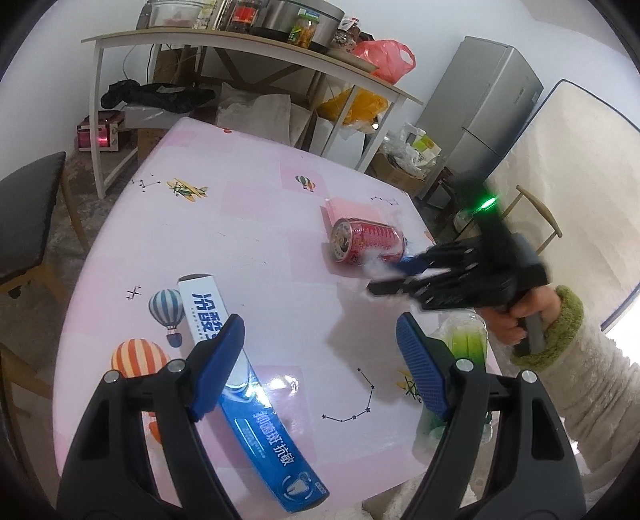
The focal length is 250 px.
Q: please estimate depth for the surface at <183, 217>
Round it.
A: 11 inches
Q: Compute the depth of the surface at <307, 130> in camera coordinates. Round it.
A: 58 inches
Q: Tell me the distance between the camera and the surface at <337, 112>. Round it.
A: 59 inches
